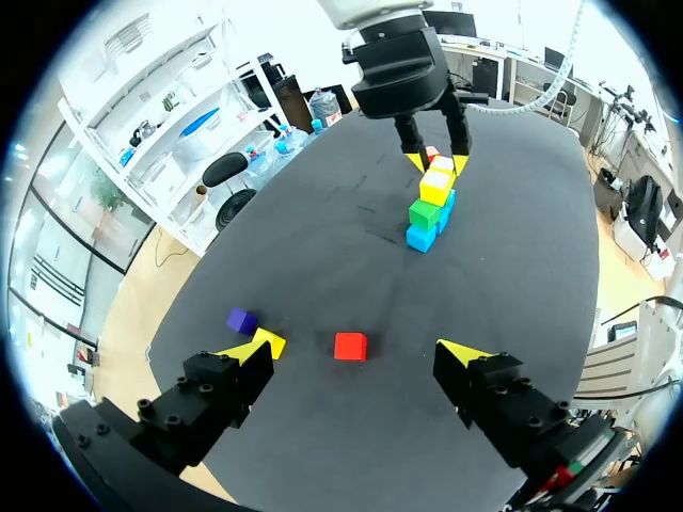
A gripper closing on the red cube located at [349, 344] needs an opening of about 34 millimetres.
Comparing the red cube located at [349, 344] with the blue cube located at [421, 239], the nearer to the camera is the red cube.
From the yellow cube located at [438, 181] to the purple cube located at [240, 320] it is 313 millimetres.
